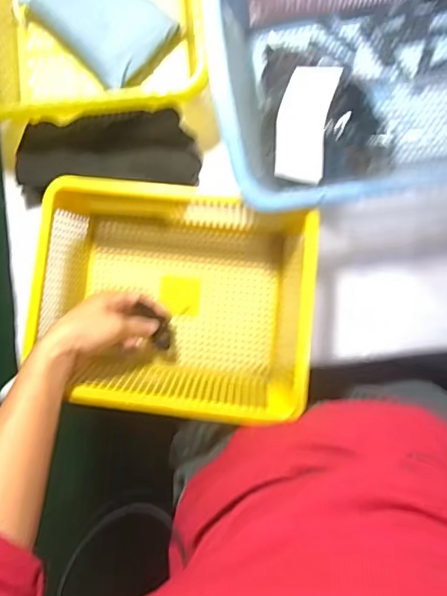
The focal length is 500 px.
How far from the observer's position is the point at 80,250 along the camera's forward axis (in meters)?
0.56

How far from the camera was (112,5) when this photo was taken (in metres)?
0.51

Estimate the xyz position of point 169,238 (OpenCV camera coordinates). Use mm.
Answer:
(-62, -70, 564)

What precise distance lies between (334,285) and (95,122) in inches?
12.58

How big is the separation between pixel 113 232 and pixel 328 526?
36.7cm

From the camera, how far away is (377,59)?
0.54 m

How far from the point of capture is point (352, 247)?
0.55m

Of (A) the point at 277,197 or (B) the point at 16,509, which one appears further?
(A) the point at 277,197

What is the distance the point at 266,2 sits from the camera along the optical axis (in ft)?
1.68

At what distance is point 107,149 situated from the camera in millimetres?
530

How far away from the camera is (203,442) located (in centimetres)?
53.8

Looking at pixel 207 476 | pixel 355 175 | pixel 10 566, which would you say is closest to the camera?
pixel 10 566

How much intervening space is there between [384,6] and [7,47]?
44.5 cm

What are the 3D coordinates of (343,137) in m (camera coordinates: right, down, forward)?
(0.127, -0.169, 0.512)

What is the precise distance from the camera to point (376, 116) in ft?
1.76

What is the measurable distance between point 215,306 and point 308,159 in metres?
0.19

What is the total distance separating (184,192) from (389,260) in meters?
0.23

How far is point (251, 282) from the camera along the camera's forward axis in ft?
1.83

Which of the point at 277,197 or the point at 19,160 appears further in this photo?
the point at 19,160

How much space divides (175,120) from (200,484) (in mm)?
372

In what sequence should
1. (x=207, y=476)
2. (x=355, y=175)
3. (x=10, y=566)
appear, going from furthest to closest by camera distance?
(x=355, y=175) > (x=207, y=476) > (x=10, y=566)

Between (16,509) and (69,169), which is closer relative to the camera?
(16,509)

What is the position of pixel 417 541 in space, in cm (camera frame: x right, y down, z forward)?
(11.3, 14.0, 32.1)
